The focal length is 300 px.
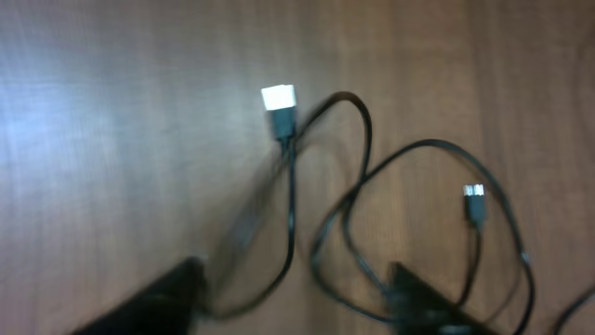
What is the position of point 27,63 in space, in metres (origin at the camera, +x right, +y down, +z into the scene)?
(-0.139, -0.054, 0.153)

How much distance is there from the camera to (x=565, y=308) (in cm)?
21.5

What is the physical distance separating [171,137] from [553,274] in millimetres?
273

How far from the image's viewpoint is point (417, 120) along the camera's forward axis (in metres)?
0.195

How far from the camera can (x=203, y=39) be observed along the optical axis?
17.1 cm

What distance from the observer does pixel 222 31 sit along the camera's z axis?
0.567ft

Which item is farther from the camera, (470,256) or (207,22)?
(470,256)

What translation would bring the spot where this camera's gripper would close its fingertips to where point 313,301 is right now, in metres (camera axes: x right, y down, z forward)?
(0.010, 0.047, 0.086)

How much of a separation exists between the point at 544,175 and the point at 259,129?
7.98 inches

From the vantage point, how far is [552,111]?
214mm

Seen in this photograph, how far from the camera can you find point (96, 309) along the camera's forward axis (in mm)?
159

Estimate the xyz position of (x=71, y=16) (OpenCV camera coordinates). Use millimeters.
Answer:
(-120, -80, 157)

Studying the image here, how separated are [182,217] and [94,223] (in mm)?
45

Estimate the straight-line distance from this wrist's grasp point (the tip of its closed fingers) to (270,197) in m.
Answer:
0.085

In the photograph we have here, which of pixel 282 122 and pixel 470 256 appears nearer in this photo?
pixel 282 122

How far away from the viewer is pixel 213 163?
0.171 meters

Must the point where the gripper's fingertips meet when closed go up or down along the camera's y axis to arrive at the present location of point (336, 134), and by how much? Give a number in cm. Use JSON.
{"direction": "up", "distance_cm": 5.4}

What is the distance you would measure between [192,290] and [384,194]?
136 millimetres

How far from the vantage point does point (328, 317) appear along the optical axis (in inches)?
7.21

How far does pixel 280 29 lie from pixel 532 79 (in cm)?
18.0

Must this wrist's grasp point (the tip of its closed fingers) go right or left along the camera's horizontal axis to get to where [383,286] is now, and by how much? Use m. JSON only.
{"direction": "right", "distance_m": 0.055}

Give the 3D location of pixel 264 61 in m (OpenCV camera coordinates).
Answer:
(-0.020, -0.063, 0.177)

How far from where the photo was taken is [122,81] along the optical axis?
0.530ft

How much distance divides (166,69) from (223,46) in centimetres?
3.4
